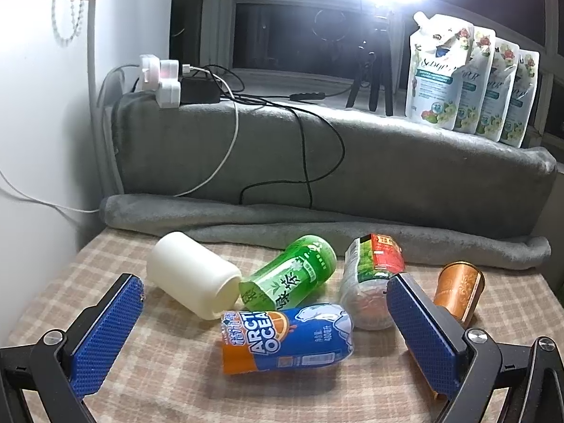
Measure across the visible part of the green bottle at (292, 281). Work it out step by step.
Actual span ≈ 5.5 cm
Endpoints: (275, 259), (305, 298)
Span in pixels = sqrt((305 - 275)^2 + (298 - 259)^2) = 49 px
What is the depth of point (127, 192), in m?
0.48
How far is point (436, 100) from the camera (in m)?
0.44
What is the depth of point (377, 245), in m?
0.32
